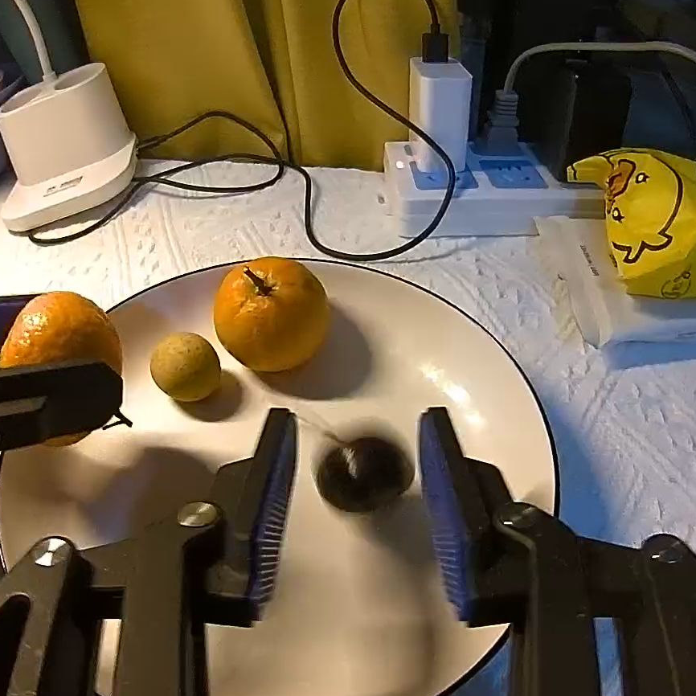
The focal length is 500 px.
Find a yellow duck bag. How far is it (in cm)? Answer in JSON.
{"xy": [677, 224], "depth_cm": 17.6}
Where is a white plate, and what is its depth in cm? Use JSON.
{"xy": [485, 345], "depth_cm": 16.8}
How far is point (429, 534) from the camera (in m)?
0.137
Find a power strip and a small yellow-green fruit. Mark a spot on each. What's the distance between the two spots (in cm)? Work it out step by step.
Power strip: at (485, 186), depth ≈ 25.5 cm
Small yellow-green fruit: at (185, 366), depth ≈ 16.5 cm
Difference in the image plane ≈ 15.3 cm
Depth difference = 25.5 − 16.5 = 9.0 cm
Total distance = √(difference in the image plane² + depth difference²) = √(15.3² + 9.0²) = 17.8 cm
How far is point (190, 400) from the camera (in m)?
0.170
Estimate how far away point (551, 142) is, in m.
0.255
